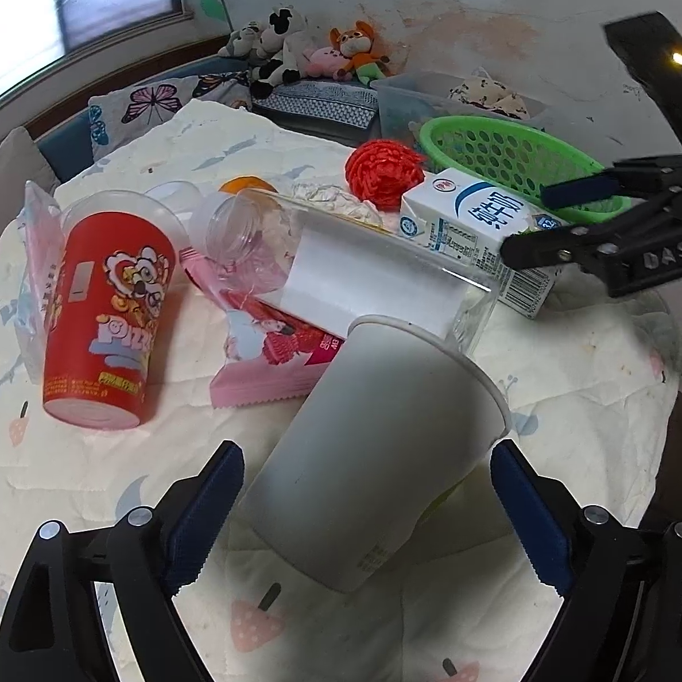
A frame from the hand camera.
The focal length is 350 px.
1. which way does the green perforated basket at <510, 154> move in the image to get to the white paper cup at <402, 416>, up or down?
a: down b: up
a
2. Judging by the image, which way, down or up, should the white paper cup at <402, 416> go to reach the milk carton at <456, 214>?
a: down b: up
b
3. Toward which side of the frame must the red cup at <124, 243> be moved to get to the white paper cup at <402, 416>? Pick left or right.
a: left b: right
b
